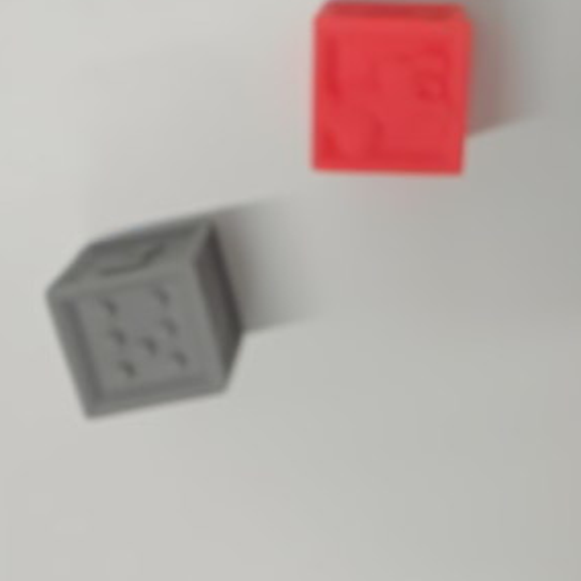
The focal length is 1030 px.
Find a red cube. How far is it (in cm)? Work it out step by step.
Position in the image: (393, 60)
Edges: (316, 85), (467, 90)
Apparent size = √((467 − 316)² + (90 − 85)²) = 151 px
True size ≈ 5.2 cm
Distance from the camera = focal length × true size / apparent size = 1030 × 5.2 / 151 = 35.5 cm
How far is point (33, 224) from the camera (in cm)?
42.5
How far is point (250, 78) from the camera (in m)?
0.408
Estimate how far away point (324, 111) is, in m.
0.358
